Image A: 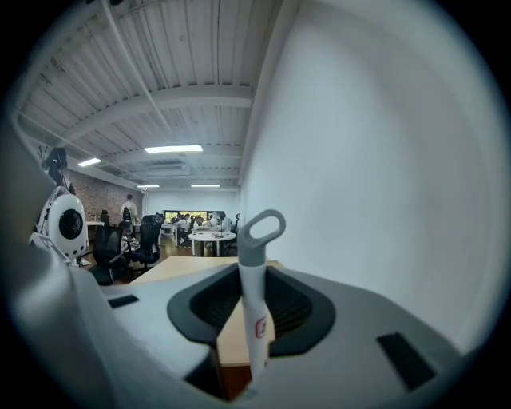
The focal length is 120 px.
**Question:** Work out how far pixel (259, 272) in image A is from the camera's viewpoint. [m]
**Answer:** ~0.087 m.

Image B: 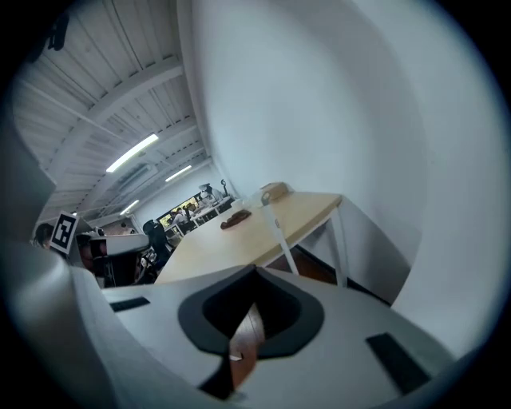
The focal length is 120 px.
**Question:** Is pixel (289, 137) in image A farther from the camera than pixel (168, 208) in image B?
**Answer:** No.

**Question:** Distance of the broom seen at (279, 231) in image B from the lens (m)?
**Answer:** ~0.363 m.

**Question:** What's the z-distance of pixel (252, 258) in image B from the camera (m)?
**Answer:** ~0.379 m.

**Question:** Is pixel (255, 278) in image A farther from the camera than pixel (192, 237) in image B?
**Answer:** No.

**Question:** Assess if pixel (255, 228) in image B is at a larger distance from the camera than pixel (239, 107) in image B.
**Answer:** No.

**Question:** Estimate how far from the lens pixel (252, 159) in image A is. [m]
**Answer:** ~2.134 m.

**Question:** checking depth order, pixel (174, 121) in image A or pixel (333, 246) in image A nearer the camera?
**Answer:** Pixel (333, 246) in image A.

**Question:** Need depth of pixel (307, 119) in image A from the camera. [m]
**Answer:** ~0.487 m.

